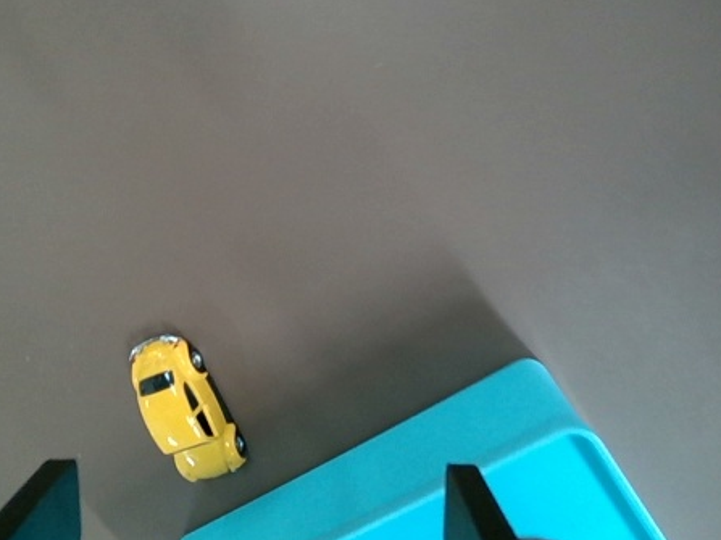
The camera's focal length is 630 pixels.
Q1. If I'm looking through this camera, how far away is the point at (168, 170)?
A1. approximately 37.8 centimeters

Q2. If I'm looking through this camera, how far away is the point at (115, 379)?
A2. approximately 42.7 centimeters

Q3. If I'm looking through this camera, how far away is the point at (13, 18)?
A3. approximately 35.2 centimeters

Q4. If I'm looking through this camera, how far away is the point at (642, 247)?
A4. approximately 38.3 centimeters

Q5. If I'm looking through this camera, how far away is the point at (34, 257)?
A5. approximately 40.0 centimeters

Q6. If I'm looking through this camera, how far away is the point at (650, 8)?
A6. approximately 34.1 centimeters

